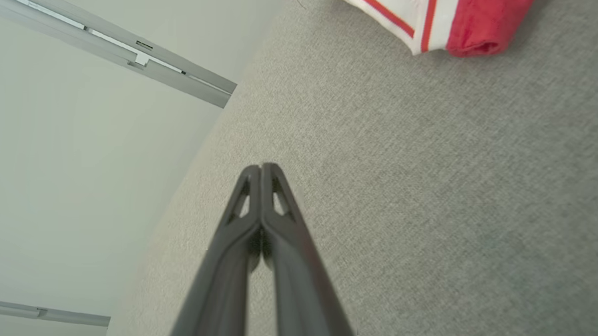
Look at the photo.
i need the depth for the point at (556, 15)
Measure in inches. 5.6 in
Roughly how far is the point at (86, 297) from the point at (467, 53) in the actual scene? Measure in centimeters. 134.5 cm
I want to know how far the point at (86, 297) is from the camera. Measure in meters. 1.093 m
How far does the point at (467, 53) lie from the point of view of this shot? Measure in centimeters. 16.4 cm
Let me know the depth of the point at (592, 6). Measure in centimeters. 13.4 cm
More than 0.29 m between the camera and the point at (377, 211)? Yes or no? no
